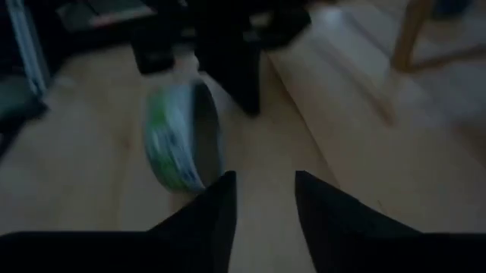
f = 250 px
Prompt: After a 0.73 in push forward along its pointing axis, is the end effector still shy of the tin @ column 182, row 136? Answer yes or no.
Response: yes

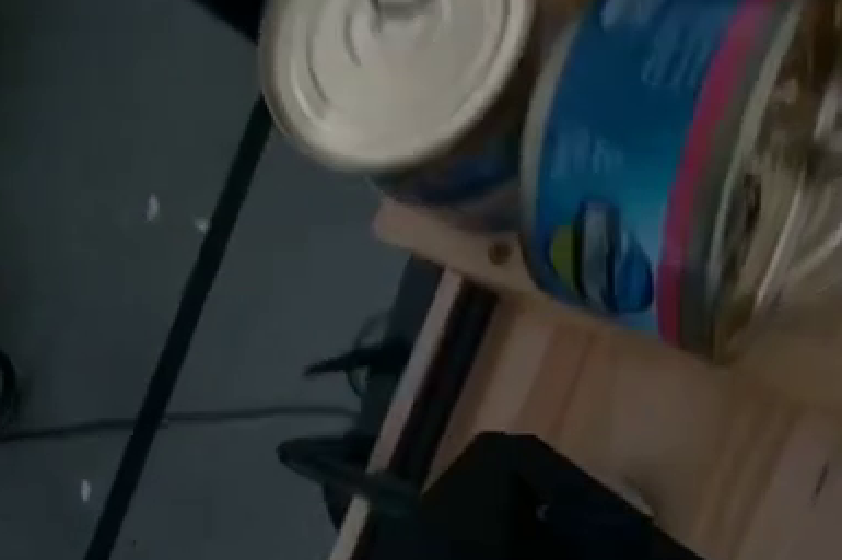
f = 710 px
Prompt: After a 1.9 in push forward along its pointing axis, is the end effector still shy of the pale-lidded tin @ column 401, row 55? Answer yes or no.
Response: yes

